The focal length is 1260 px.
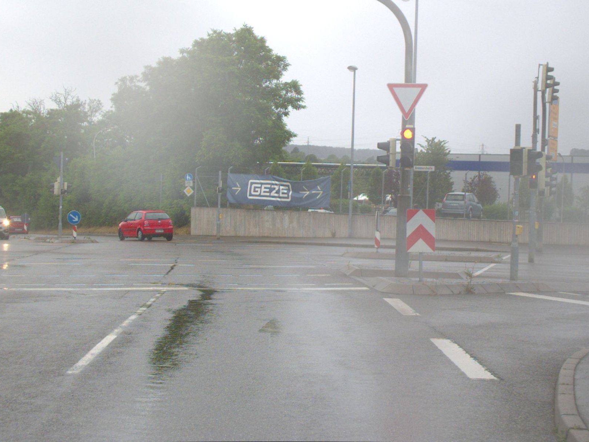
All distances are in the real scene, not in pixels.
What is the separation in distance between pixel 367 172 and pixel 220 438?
562 inches

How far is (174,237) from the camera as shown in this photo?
5942 cm

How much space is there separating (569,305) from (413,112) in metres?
5.84

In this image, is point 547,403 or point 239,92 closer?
point 547,403

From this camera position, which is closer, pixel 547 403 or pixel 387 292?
pixel 547 403

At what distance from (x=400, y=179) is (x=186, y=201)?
1818 inches

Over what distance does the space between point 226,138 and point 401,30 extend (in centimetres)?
4257

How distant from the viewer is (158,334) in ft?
47.6

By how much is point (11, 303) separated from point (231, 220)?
41.9m

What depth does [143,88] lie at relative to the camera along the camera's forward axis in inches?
3077

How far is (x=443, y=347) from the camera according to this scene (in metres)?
13.6

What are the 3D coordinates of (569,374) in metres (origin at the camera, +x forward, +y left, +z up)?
(11.86, -2.57, -1.43)

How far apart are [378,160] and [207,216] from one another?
146 ft

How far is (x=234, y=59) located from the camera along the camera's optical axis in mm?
66264

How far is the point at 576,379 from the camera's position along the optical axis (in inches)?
418

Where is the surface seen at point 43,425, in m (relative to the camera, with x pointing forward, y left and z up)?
(8.36, 1.67, -1.35)

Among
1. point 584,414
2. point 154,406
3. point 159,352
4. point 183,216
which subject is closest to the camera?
point 584,414

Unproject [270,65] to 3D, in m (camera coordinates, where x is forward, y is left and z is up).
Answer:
(70.98, 1.33, 8.69)

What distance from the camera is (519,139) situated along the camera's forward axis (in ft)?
71.2

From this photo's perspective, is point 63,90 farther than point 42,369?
Yes

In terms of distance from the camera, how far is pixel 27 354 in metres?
12.3

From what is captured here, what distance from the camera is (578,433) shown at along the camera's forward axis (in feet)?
26.4

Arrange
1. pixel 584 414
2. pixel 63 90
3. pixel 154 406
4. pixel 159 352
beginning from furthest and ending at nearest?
pixel 63 90, pixel 159 352, pixel 154 406, pixel 584 414
